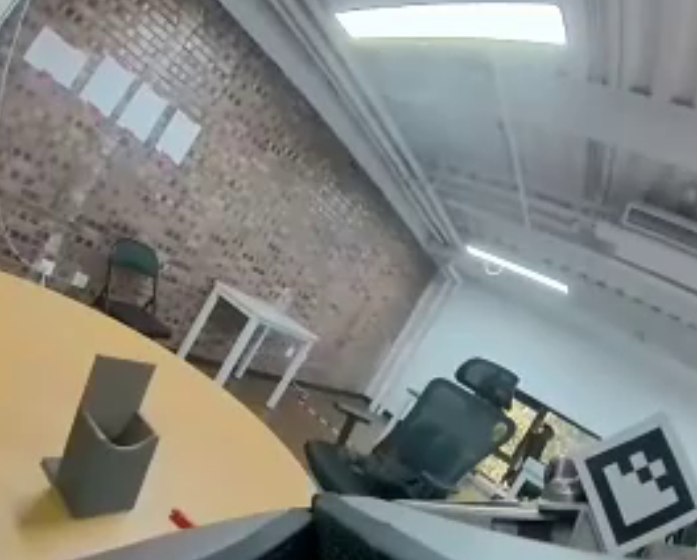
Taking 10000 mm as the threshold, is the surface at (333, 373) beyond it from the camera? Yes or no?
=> no
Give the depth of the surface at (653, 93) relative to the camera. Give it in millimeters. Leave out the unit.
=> 1890
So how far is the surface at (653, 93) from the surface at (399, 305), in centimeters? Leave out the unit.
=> 410.6
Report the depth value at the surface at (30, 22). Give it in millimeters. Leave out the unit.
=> 1473
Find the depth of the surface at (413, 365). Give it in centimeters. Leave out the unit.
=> 531.8
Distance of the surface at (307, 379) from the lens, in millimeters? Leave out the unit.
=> 4573
